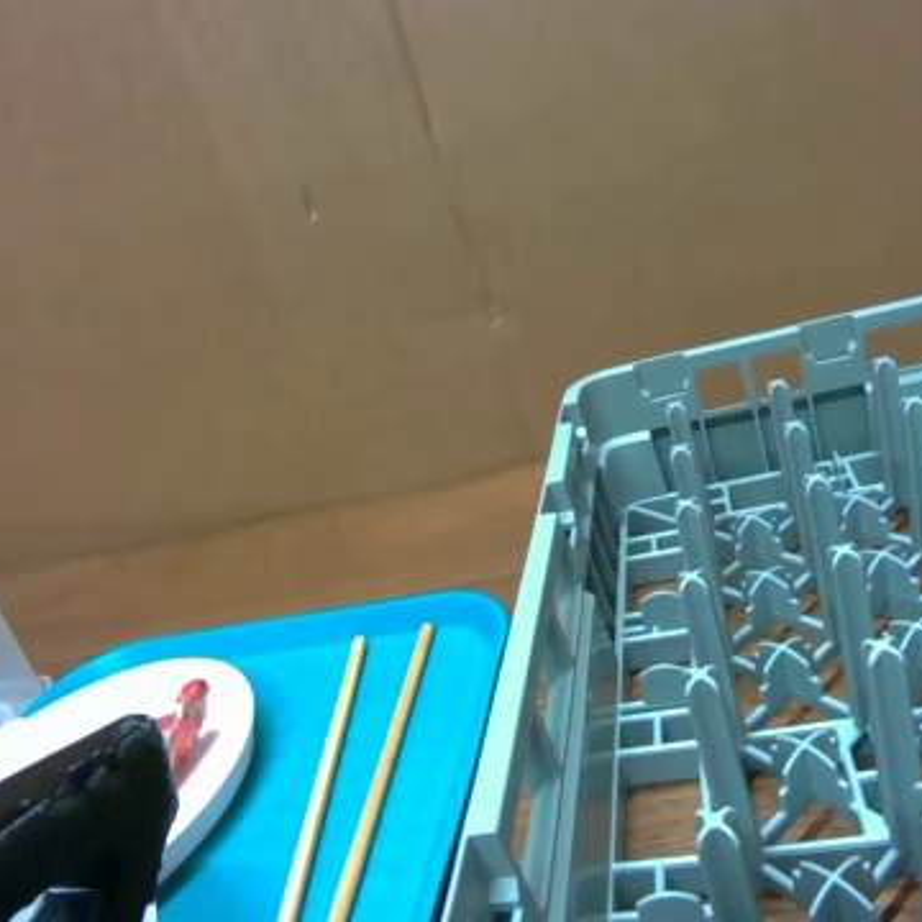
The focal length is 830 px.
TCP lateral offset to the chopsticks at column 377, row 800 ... left: 3.2 inches
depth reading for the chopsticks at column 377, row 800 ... 14.0 inches
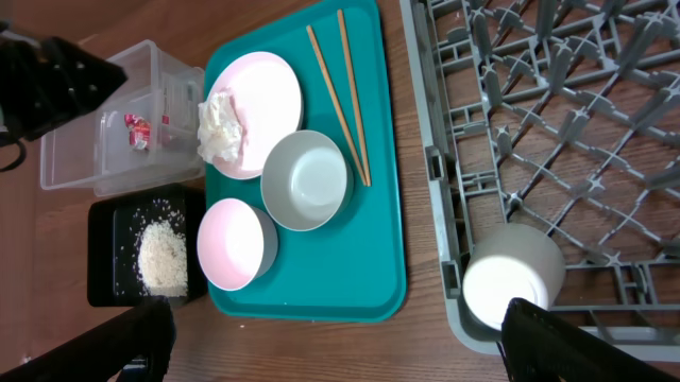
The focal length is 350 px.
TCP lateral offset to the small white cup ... right: 4.8 inches
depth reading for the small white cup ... 9.3 inches
